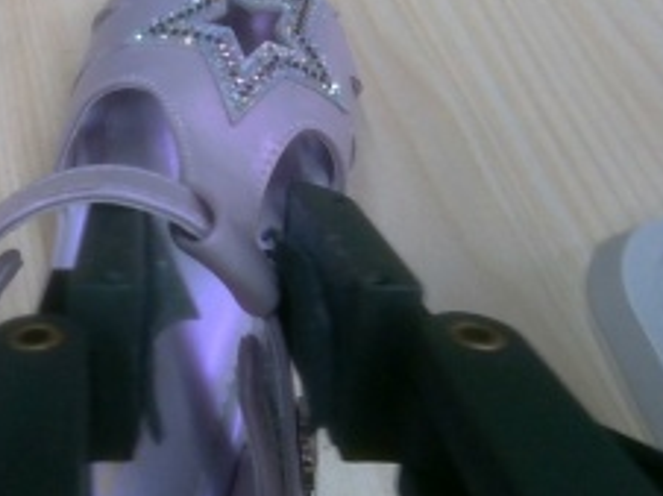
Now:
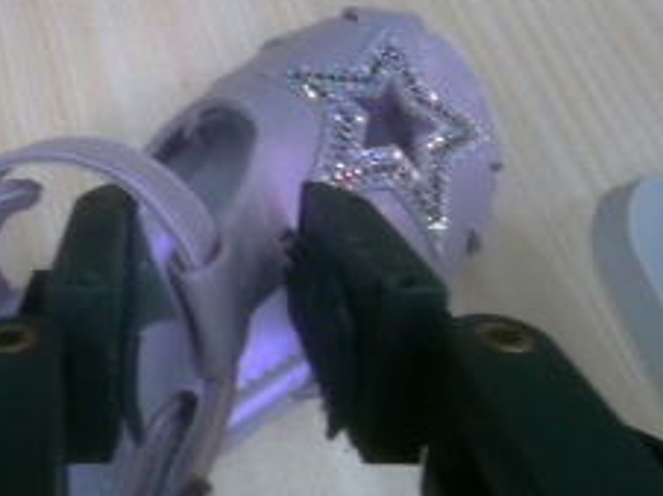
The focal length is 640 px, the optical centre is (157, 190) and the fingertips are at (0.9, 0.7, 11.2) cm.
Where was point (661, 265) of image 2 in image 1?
[658, 316]
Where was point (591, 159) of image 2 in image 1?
[586, 207]
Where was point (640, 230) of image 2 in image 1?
[635, 278]
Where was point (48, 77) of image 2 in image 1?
[27, 117]
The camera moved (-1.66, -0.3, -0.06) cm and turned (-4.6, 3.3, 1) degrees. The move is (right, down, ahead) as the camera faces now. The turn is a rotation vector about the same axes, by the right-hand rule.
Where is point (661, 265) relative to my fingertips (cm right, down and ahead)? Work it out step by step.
In image 1: (658, 316)
Lens distortion: small
Without the rotation = (658, 316) rotated by (4.6, -3.3, -1) degrees = (597, 251)
Parallax in x = 597 − 661 = -64 px
Pixels from centre = 597 − 157 = 440 px
Depth = (focal length × move right − pixels from centre × move ahead) ÷ parallax = (640 × (-1.66) − 440 × (-0.06)) ÷ (-64) = (-1062.4 − (-26.4)) ÷ (-64) = -1036 ÷ (-64) = 16.2 cm
Right of the camera = (x − centre x) × depth ÷ focal length = (661 − 157) × 16.2 ÷ 640 = 12.8 cm
Down from the camera = (y − centre y) × depth ÷ focal length = (265 − 190) × 16.2 ÷ 640 = 1.9 cm
Offset = (right, down, depth) − fingertips = (12.8, 1.9, 16.2) − (0.9, 0.7, 11.2) = (11.9, 1.2, 5.0) cm
Between the fingers? no
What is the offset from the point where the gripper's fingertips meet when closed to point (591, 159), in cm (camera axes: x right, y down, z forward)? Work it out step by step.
In image 1: (586, 207)
Lens distortion: small
Without the rotation = (586, 207) rotated by (4.6, -3.3, -1) degrees = (535, 149)
Parallax in x = 535 − 591 = -56 px
Pixels from centre = 535 − 157 = 378 px
Depth = (focal length × move right − pixels from centre × move ahead) ÷ parallax = (640 × (-1.66) − 378 × (-0.06)) ÷ (-56) = (-1062.4 − (-22.68)) ÷ (-56) = -1039.72 ÷ (-56) = 18.6 cm
Right of the camera = (x − centre x) × depth ÷ focal length = (591 − 157) × 18.6 ÷ 640 = 12.6 cm
Down from the camera = (y − centre y) × depth ÷ focal length = (159 − 190) × 18.6 ÷ 640 = -0.9 cm
Offset = (right, down, depth) − fingertips = (12.6, -0.9, 18.6) − (0.9, 0.7, 11.2) = (11.7, -1.6, 7.4) cm
Between the fingers? no
